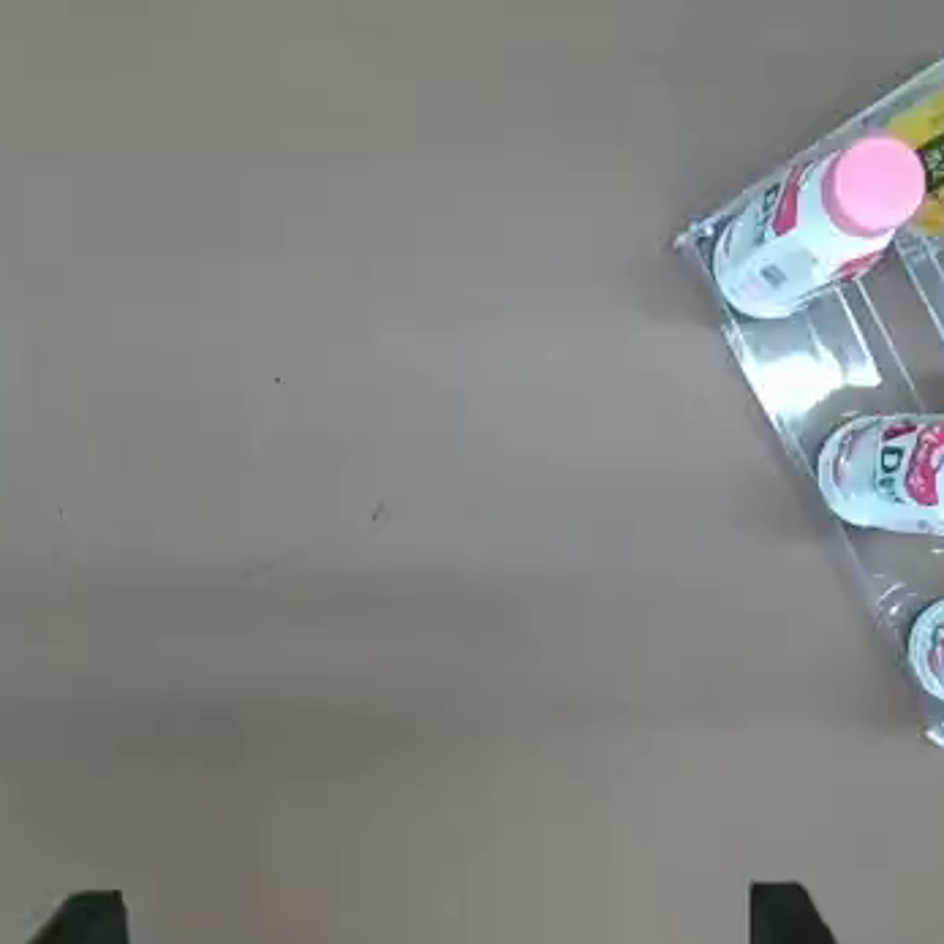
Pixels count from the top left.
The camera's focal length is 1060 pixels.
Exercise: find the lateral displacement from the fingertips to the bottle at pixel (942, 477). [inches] right 8.1
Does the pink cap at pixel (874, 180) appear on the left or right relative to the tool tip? right
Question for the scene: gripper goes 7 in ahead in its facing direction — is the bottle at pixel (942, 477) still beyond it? Yes.
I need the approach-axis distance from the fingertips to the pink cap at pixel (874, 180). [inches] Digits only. 11.9
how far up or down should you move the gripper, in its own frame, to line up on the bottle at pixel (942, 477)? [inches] up 1.5
